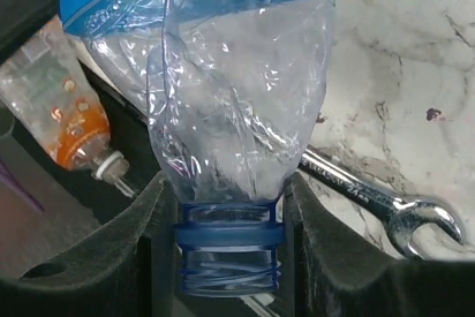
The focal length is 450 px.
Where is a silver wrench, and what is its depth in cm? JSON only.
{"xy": [404, 213], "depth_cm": 30.8}
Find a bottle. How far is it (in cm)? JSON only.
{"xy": [42, 84], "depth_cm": 41.6}
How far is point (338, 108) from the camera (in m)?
0.325
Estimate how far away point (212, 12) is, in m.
0.122
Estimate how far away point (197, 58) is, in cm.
12.2
